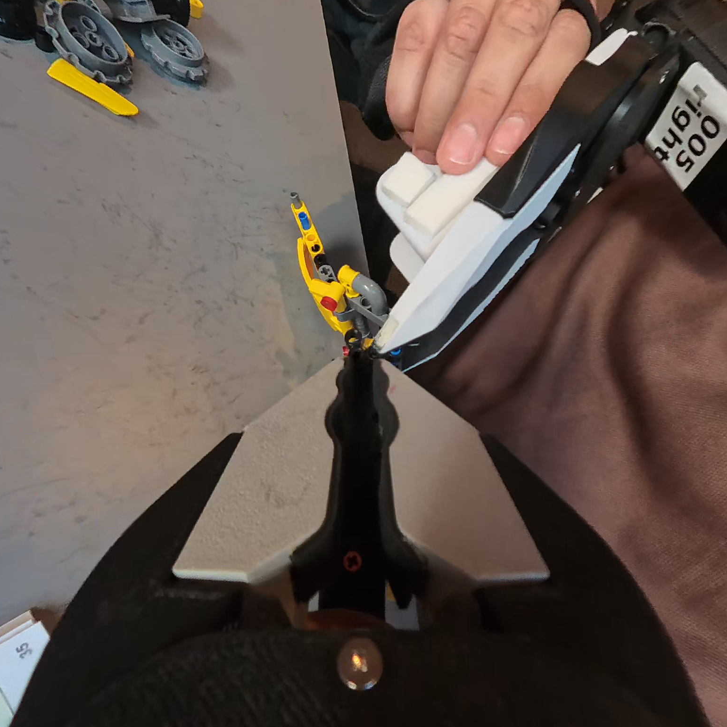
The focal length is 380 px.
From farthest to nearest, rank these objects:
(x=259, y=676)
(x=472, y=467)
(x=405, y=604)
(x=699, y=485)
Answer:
1. (x=699, y=485)
2. (x=405, y=604)
3. (x=472, y=467)
4. (x=259, y=676)

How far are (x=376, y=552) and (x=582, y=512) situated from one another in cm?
13.4

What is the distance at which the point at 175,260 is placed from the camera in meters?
0.209

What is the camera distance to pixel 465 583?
60 millimetres

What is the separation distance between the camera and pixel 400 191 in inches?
6.30

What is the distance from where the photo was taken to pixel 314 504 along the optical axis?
0.074m

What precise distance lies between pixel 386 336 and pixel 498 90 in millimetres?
101

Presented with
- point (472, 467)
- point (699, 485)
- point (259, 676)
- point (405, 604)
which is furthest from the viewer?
point (699, 485)

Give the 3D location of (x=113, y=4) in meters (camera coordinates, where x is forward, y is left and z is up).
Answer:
(0.258, 0.155, 0.220)

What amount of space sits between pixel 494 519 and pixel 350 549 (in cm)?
7.0

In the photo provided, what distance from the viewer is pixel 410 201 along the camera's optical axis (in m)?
0.158

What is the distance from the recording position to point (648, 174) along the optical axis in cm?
25.1

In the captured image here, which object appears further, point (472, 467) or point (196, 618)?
point (472, 467)

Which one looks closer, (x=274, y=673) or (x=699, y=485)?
(x=274, y=673)

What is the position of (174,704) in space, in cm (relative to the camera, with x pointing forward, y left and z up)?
(4.2, 2.3, -4.1)

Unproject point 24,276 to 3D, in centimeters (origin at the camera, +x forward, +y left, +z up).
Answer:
(16.6, 14.4, 3.6)

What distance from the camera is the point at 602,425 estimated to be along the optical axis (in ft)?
0.674

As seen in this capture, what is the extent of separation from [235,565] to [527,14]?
7.99 inches

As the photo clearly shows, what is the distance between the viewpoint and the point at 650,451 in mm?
185

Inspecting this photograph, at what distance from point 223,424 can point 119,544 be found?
0.120 m

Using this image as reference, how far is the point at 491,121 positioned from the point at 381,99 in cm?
10.0

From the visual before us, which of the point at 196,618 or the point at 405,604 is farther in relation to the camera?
the point at 405,604

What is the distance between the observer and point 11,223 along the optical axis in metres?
0.172
